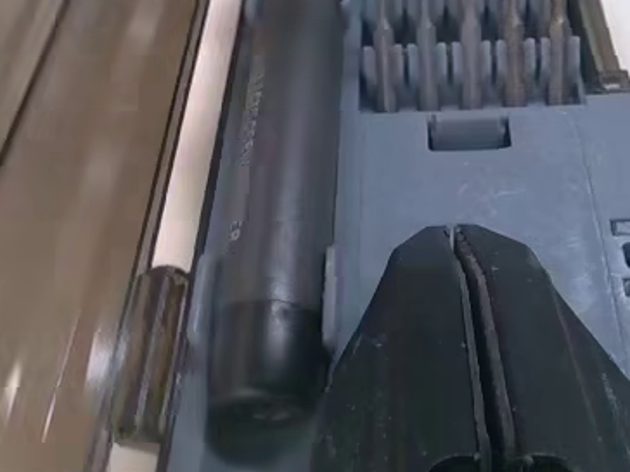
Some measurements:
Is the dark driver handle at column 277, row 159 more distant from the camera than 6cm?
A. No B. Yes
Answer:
B. Yes
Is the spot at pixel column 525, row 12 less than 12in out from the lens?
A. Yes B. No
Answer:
A. Yes
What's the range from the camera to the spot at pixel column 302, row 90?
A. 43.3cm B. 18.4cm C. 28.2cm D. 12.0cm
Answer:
D. 12.0cm
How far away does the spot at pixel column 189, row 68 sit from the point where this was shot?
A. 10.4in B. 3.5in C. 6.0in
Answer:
C. 6.0in
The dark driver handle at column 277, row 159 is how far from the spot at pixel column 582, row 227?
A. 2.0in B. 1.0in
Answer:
A. 2.0in
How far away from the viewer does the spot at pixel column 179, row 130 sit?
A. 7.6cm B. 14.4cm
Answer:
B. 14.4cm
